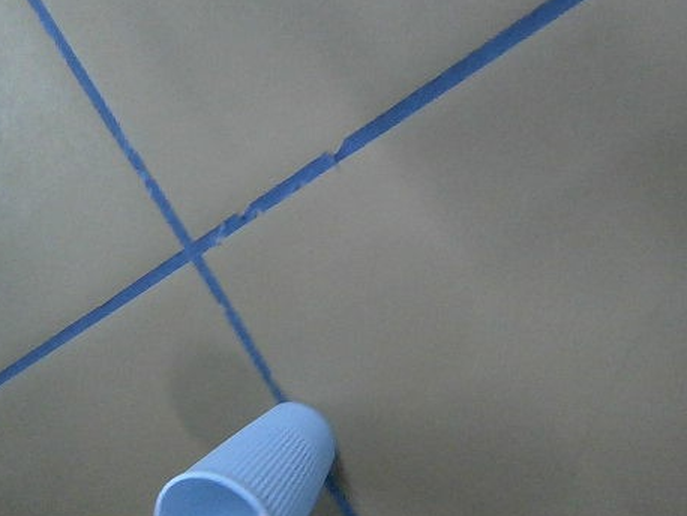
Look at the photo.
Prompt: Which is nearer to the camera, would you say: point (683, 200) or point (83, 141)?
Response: point (683, 200)

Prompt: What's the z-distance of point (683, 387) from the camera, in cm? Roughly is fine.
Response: 38 cm

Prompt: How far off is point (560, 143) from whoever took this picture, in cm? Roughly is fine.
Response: 36 cm

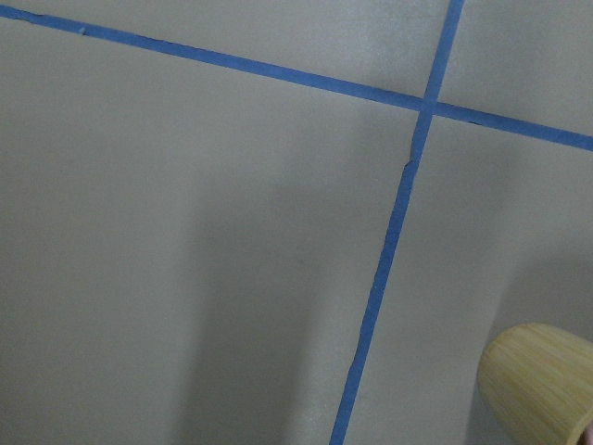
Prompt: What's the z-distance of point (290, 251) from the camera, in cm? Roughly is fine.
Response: 34 cm

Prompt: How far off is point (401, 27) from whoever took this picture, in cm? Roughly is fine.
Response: 33 cm

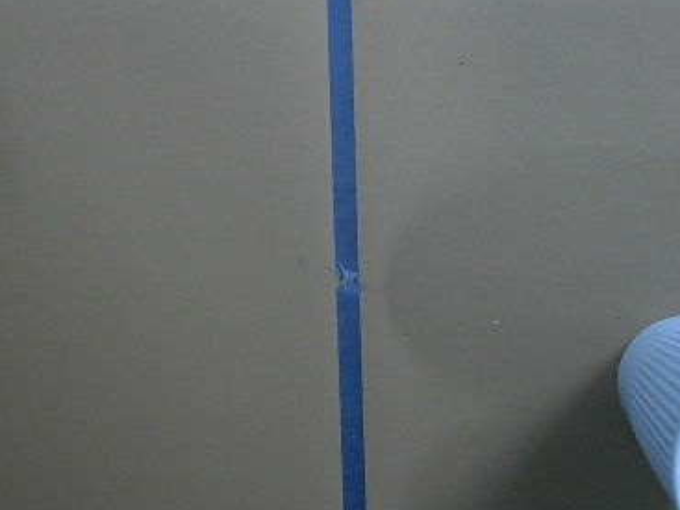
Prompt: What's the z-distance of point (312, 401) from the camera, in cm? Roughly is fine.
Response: 36 cm

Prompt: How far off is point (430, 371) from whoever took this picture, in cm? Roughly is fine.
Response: 36 cm

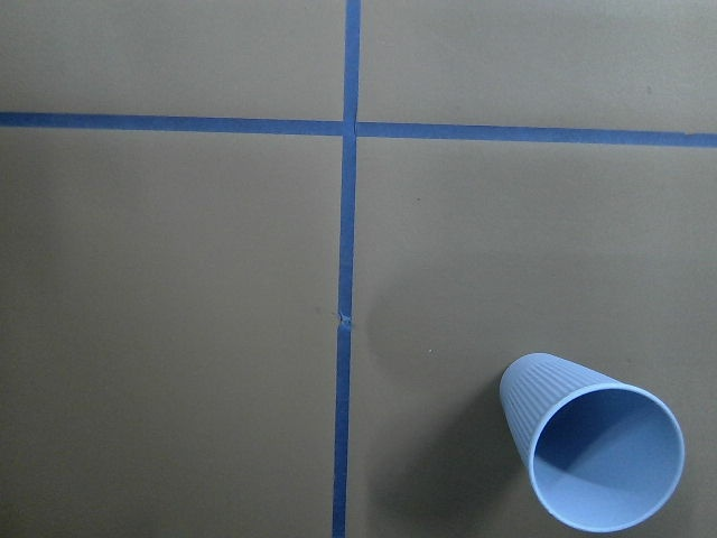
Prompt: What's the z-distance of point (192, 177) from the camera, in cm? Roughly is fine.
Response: 36 cm

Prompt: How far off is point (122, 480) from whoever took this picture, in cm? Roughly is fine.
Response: 38 cm

